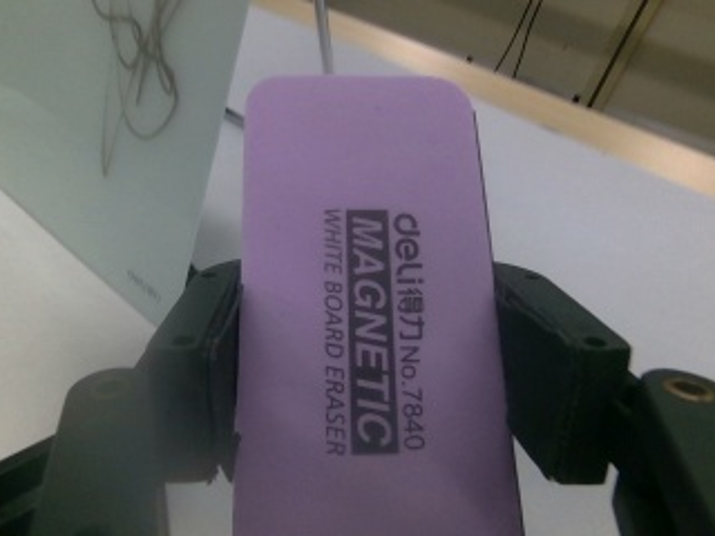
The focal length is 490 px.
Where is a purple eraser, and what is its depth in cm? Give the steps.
Position in the image: (376, 456)
Edges: (242, 305), (492, 305)
Span in the image = 492 - 242 = 250 px
Real span ~ 4.6 cm
Distance from the camera = focal length * real span / span in the image = 490 * 4.6 / 250 = 9.0 cm
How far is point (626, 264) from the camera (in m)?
0.261
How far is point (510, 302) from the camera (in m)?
0.085
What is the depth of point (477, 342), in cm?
8.7
